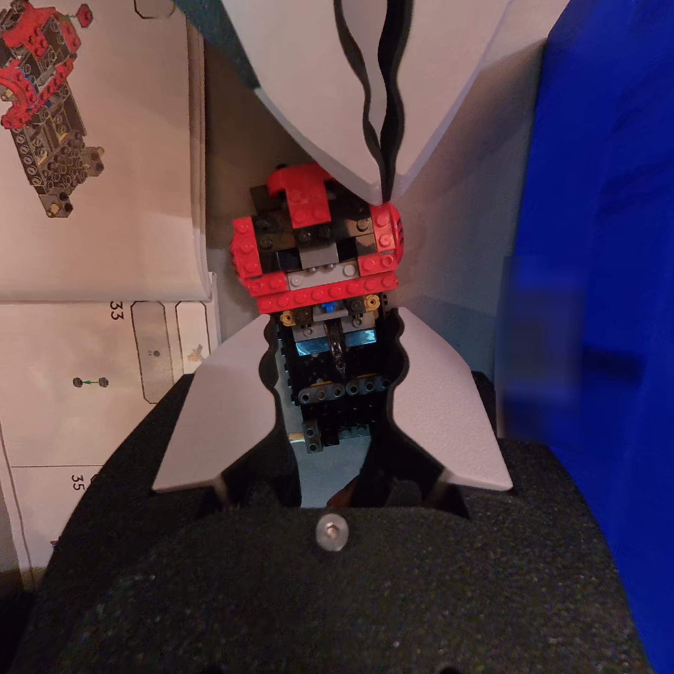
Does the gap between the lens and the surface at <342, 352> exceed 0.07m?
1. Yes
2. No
1
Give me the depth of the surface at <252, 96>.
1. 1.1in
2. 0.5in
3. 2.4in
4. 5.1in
4
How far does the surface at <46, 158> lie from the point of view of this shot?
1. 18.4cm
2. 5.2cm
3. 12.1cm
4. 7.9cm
3
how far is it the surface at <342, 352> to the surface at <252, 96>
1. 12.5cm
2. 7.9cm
1
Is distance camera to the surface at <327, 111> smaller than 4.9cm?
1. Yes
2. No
2
